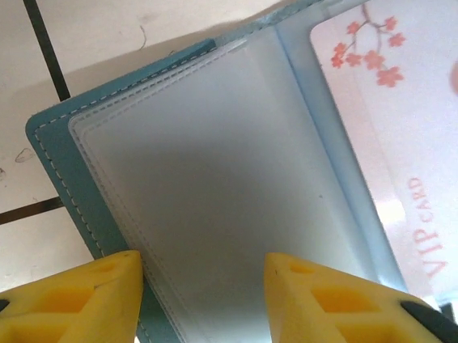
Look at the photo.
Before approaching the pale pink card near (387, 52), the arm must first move five centimetres right and six centimetres up.
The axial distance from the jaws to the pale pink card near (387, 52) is two centimetres.
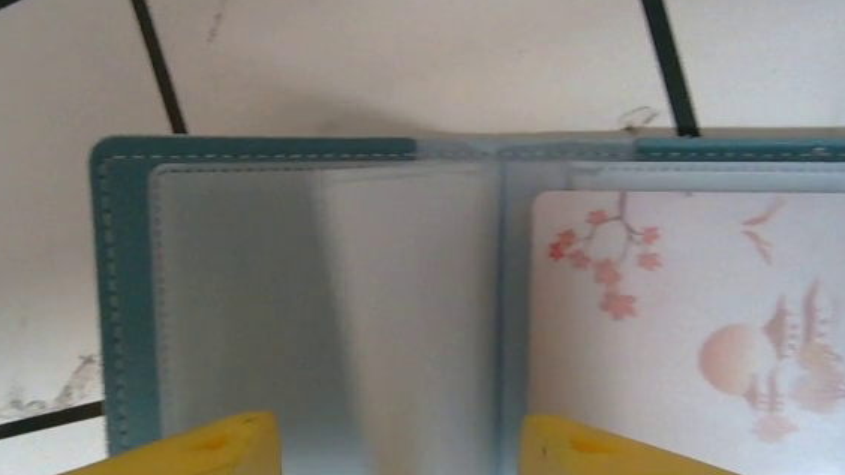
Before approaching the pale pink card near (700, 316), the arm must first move five centimetres right and one centimetre up.
